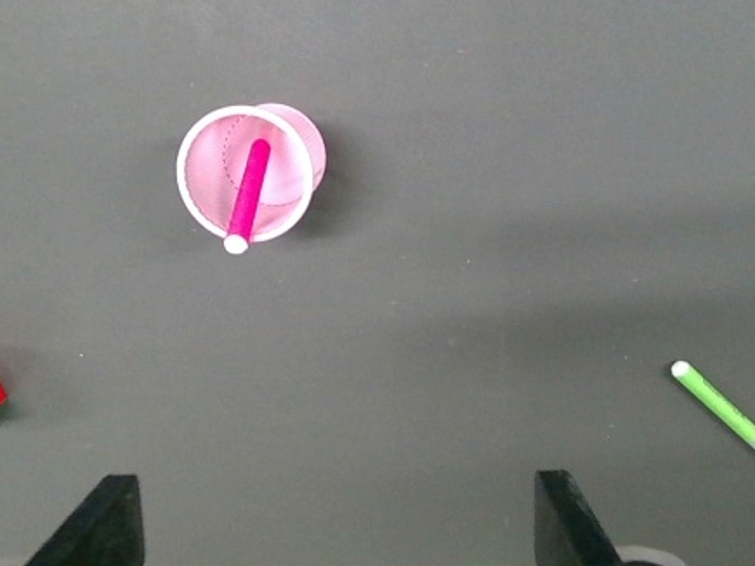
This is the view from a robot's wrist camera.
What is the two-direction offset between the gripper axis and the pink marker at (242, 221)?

Go 3.1 in to the left and 2.6 in up.

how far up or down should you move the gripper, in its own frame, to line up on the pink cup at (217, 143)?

For the arm to point straight at the pink cup at (217, 143), its up/down shift in the end effector's frame is 4.7 in up.

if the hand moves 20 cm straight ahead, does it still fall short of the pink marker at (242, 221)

yes

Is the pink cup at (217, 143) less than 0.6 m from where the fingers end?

yes

